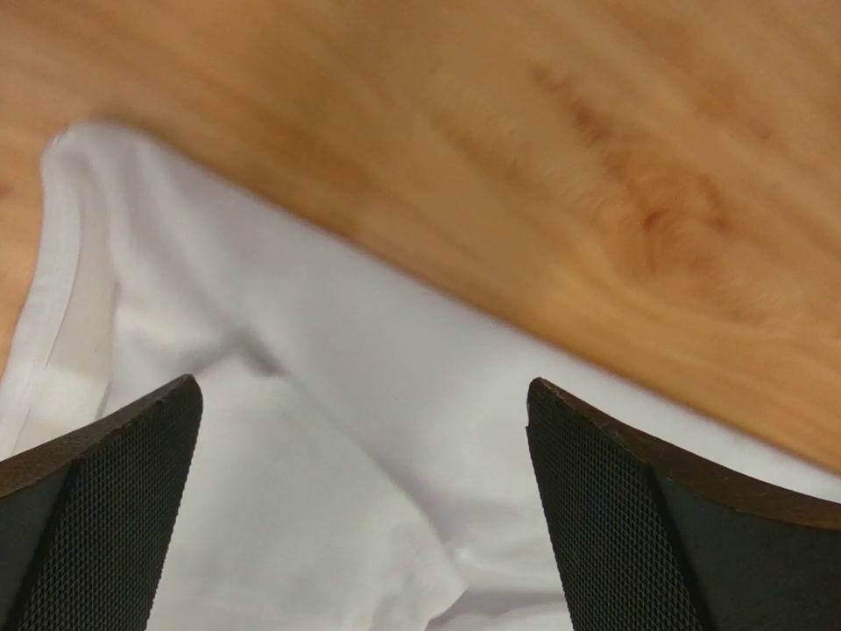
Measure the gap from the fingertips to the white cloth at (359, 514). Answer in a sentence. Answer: The distance separating the white cloth at (359, 514) from the fingertips is 15 cm.
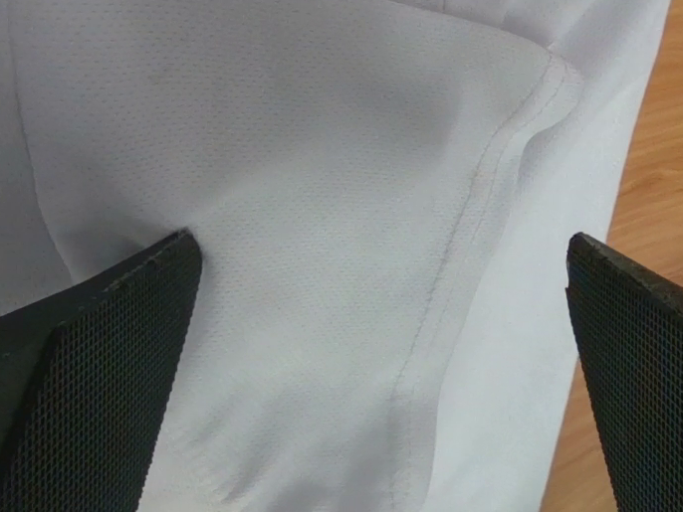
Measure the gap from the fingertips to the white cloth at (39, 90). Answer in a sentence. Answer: The distance separating the white cloth at (39, 90) from the fingertips is 8 cm.
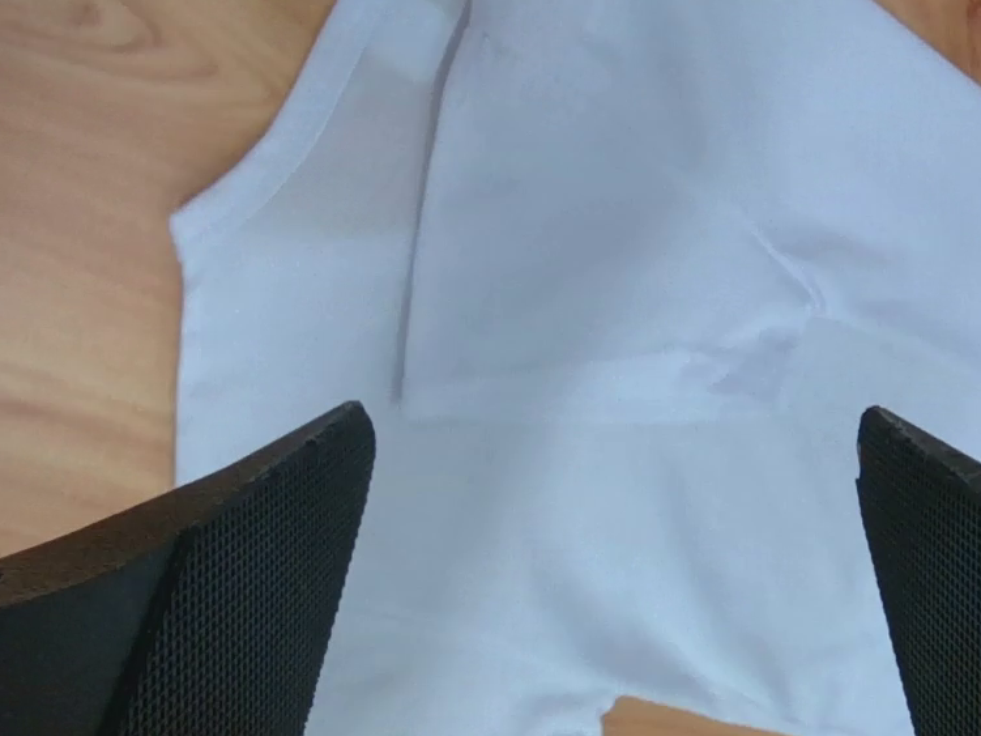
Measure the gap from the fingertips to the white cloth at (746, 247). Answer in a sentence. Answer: The distance separating the white cloth at (746, 247) from the fingertips is 21 cm.
